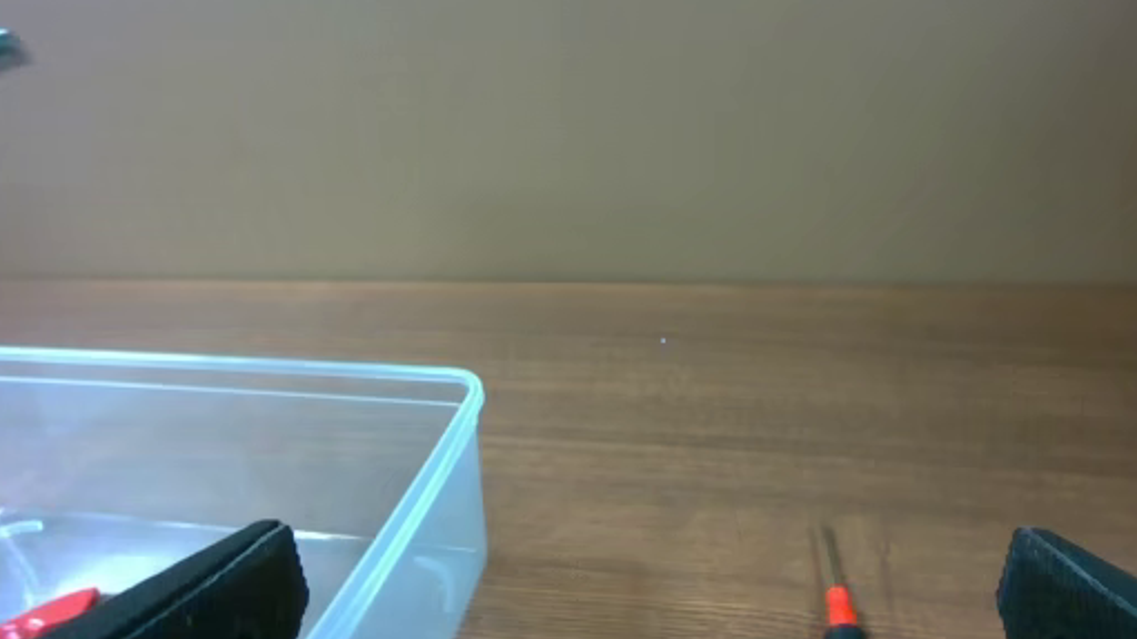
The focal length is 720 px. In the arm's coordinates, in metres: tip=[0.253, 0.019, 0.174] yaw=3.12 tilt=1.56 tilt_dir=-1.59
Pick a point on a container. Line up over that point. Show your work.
Container: pixel (123, 453)
Where the gripper would land: below the picture
Error right in the picture: about -0.276 m
Error up in the picture: about 0.219 m
Picture right, in the arm's axes = (cos(yaw), sin(yaw)) = (cos(3.12), sin(3.12)) = (-1.000, 0.022)
Picture up, in the arm's axes = (-sin(yaw), cos(yaw)) = (-0.022, -1.000)
Move = error right * picture right + error up * picture up = -0.276 * (-1.000, 0.022) + 0.219 * (-0.022, -1.000) = (0.271, -0.225) m
Target = tip + move = (0.253, 0.019) + (0.271, -0.225) = (0.524, -0.206) m
Length of the move = sqrt(0.271^2 + (-0.225)^2) = 0.352 m
Lined up before moving (within 0.02 m)? 0.352 >= 0.02, so no
